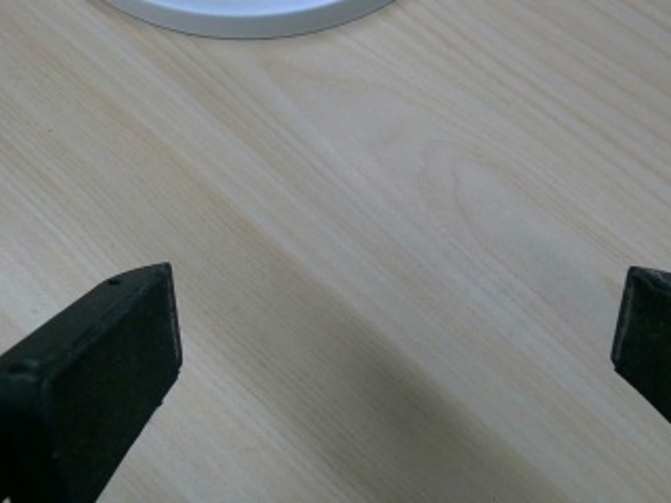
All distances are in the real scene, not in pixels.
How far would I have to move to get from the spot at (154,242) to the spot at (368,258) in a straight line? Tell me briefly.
They're about 3.0 inches apart.
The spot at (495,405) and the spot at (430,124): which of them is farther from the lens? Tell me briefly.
The spot at (430,124), by depth.
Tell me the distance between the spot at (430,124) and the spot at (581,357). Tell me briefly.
It comes to 4.0 inches.
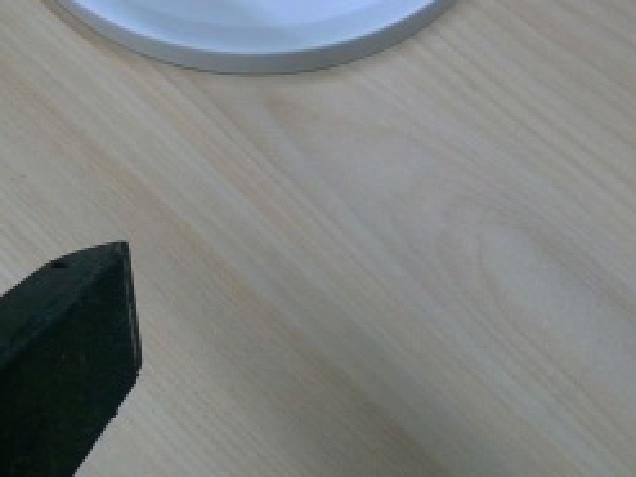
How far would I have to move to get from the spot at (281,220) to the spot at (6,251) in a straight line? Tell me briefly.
They're about 3.5 inches apart.
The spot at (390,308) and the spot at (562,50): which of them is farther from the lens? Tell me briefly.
The spot at (562,50), by depth.
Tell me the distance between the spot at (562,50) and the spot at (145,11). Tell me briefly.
It comes to 6.2 inches.
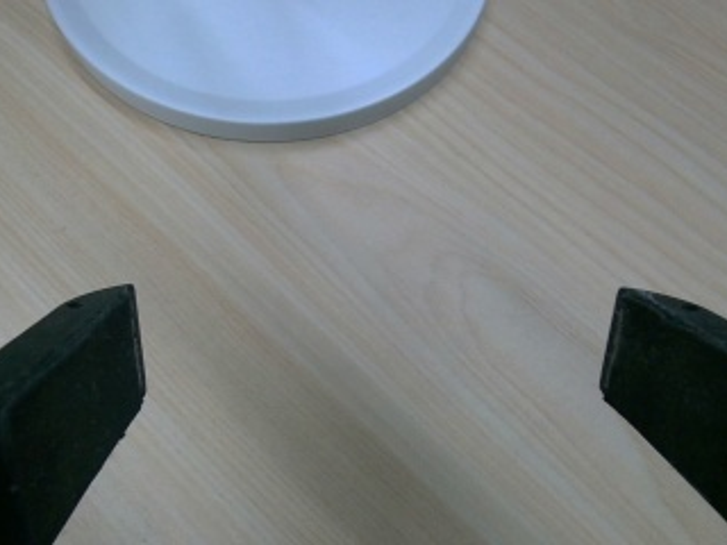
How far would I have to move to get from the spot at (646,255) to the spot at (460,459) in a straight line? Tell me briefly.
They're about 4.5 inches apart.
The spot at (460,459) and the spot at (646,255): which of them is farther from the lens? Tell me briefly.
The spot at (646,255), by depth.
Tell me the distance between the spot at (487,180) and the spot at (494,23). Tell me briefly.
It comes to 3.3 inches.
